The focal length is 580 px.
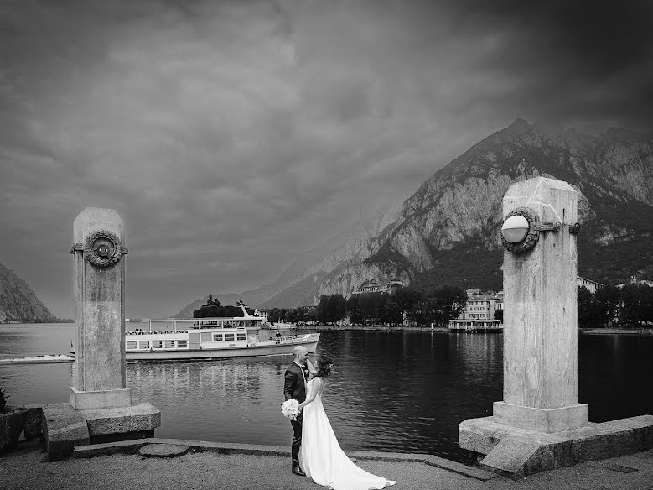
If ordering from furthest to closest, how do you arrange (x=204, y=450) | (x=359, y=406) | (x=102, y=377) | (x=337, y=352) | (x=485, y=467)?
(x=337, y=352) > (x=359, y=406) > (x=102, y=377) > (x=204, y=450) > (x=485, y=467)

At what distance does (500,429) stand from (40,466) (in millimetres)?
7873

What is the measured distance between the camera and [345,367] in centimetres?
5625

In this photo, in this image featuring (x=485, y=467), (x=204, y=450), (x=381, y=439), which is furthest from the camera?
(x=381, y=439)

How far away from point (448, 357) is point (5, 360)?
49.8 meters

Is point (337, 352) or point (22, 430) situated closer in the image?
point (22, 430)

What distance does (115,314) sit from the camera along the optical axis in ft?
42.9

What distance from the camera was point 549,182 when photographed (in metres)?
10.3

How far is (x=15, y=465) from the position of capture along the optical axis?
10095mm

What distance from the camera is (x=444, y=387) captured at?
135ft

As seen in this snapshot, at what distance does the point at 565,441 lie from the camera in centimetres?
913

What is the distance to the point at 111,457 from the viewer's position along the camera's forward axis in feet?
34.0

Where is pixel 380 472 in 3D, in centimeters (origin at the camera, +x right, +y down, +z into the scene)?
(89, 372, 950)

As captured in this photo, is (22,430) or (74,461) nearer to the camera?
(74,461)

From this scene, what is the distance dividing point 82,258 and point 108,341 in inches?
76.1

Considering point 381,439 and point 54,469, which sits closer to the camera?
point 54,469

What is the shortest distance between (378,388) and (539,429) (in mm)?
31689

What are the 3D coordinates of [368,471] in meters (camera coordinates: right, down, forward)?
(0.70, 3.75, 9.64)

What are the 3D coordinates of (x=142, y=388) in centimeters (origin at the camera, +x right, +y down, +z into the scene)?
(-1330, 1036, 4222)

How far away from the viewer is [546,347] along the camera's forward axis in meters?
9.93

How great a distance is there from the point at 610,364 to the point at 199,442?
183 feet

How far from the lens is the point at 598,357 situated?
67.3m

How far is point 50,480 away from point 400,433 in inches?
719
